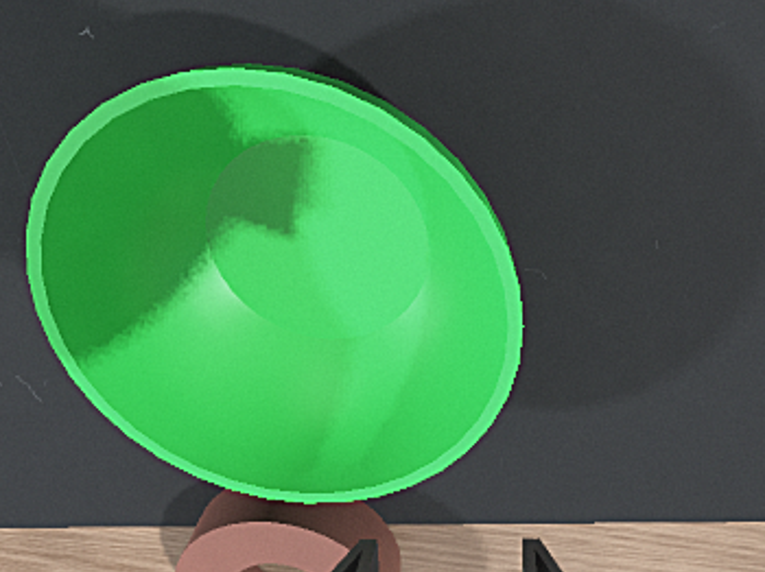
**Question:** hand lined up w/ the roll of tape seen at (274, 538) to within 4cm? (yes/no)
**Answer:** no

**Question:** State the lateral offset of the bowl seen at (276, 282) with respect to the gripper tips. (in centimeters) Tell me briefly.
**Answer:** Close to 4.9cm left.

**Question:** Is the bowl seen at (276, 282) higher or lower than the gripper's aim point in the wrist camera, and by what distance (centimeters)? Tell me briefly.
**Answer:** About 1.0cm up.

